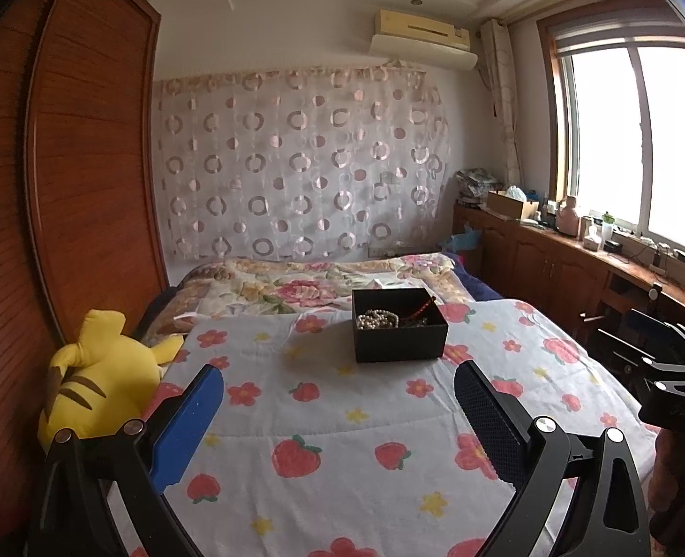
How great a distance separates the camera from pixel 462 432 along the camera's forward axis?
267 mm

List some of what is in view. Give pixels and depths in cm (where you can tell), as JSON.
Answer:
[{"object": "black open box", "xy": [399, 336], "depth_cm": 37.6}, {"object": "yellow plush toy", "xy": [92, 383]}, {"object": "flowered bedspread", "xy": [331, 415], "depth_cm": 30.2}, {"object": "pearl necklace", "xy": [378, 319]}, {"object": "wooden wardrobe", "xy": [82, 153]}, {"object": "wooden cabinet", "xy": [575, 256], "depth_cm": 113.7}]

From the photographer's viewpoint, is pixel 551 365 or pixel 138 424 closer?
pixel 138 424

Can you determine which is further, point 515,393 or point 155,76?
point 155,76

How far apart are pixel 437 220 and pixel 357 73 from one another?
137.4cm

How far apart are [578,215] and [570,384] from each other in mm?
1551

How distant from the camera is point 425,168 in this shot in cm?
213.5

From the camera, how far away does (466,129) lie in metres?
2.079

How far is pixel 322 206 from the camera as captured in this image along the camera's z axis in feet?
7.046

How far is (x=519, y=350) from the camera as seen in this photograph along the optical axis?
1.304 ft

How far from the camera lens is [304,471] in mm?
231

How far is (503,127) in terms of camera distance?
5.963 feet

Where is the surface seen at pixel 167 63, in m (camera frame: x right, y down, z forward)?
(-1.379, -1.719, 1.489)

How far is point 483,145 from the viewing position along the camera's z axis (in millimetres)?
2143

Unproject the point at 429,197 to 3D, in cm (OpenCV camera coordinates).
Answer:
(71.4, -66.5, 222.7)

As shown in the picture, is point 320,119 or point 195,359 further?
point 320,119

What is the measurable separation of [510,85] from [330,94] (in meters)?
1.446

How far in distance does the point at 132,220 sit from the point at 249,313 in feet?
2.060
